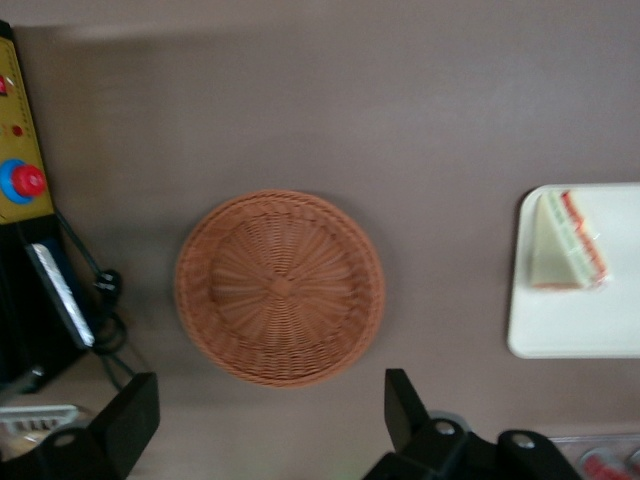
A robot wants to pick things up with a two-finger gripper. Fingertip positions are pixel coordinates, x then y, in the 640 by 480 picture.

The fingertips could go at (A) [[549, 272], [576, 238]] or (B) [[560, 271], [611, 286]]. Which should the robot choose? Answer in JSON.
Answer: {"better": "B", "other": "misses"}

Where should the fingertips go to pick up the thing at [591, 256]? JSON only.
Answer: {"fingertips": [[579, 300], [605, 248]]}

